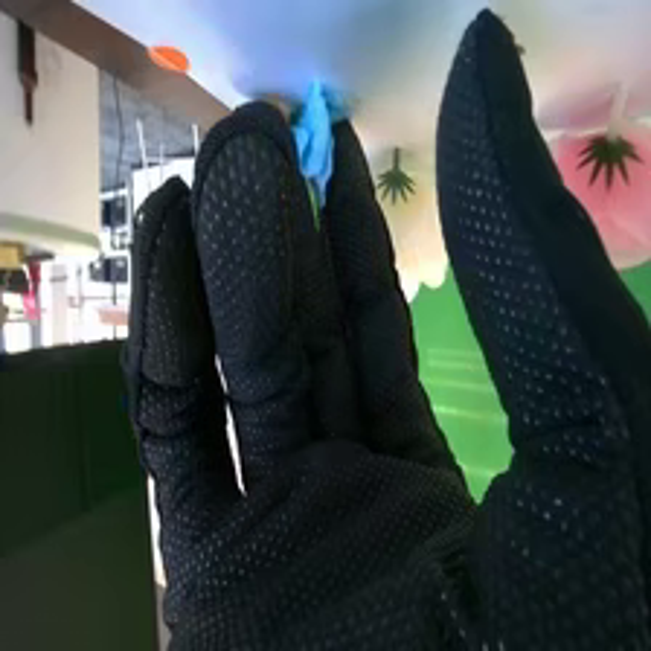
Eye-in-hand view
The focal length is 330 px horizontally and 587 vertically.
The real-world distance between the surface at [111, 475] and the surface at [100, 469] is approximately 20 mm.
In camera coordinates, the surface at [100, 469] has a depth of 525 mm.
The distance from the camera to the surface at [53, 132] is 1632 mm.
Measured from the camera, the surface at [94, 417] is 519 mm away.
